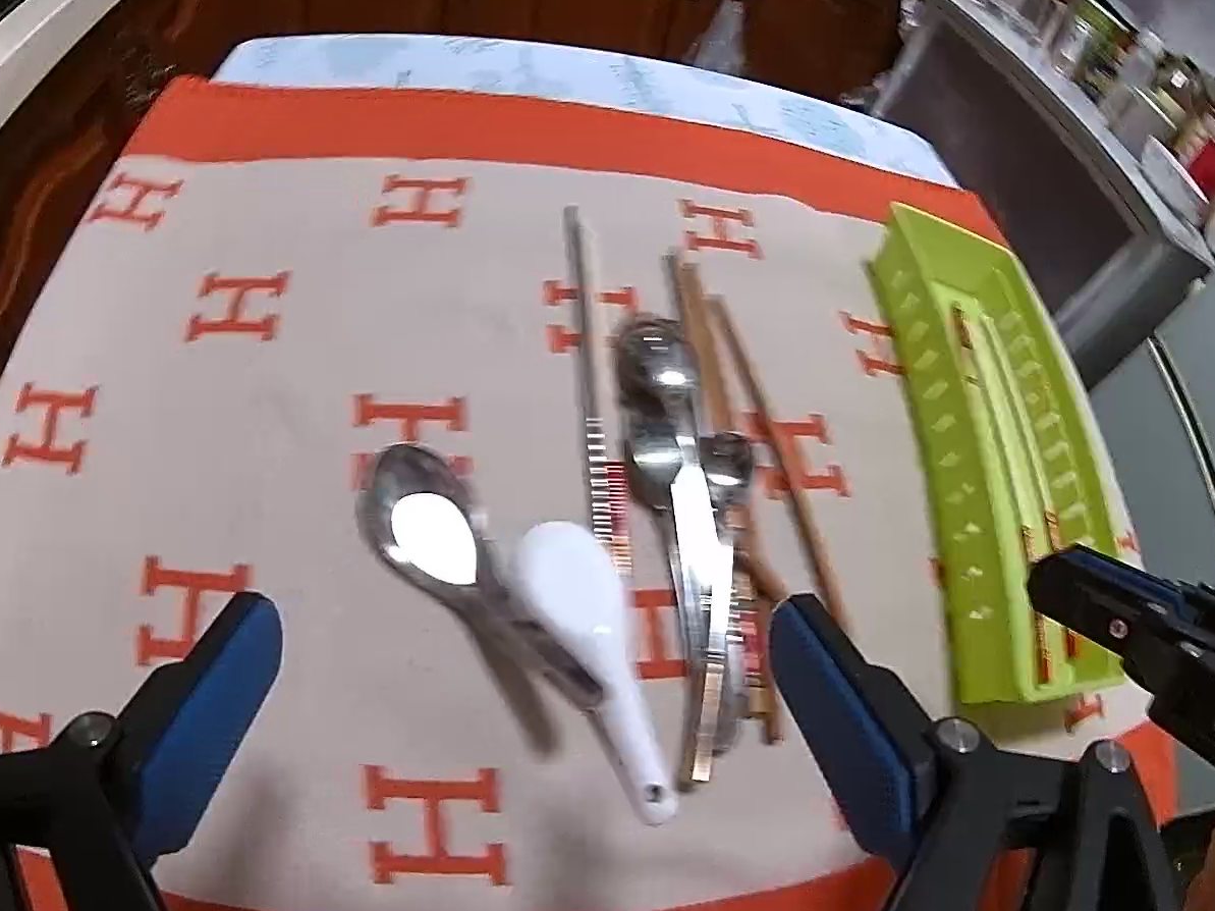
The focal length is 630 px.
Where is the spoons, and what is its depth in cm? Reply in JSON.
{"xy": [421, 524], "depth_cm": 23.2}
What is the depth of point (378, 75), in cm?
41.3
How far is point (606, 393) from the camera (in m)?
0.281
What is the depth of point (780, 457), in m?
0.273
